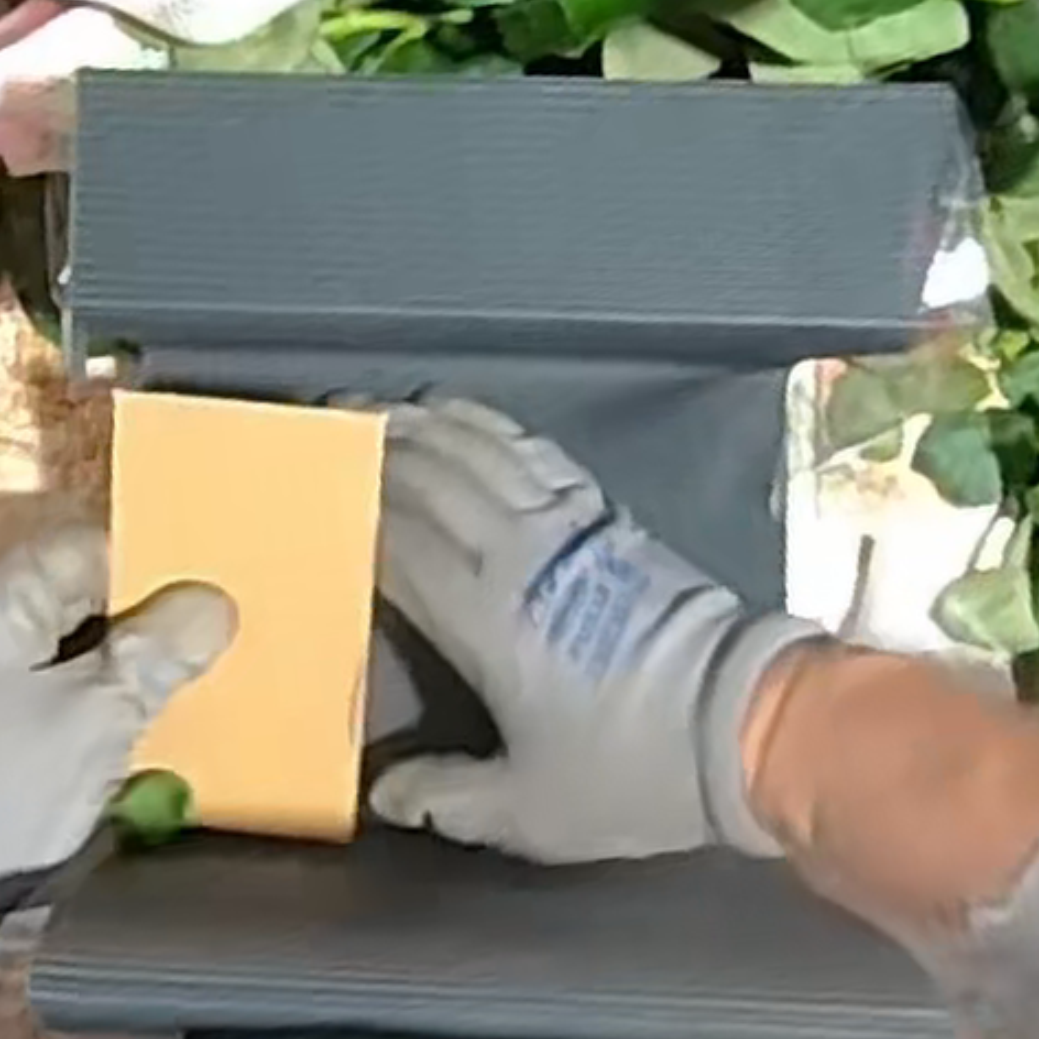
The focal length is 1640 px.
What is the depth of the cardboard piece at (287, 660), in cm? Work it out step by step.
Opposite edges: (251, 402), (222, 831)
Real size ≈ 13.0 cm
Apparent size = √((251 − 222)² + (831 − 402)²) = 430 px
Depth = focal length × real size / apparent size = 1640 × 13.0 / 430 = 49.6 cm
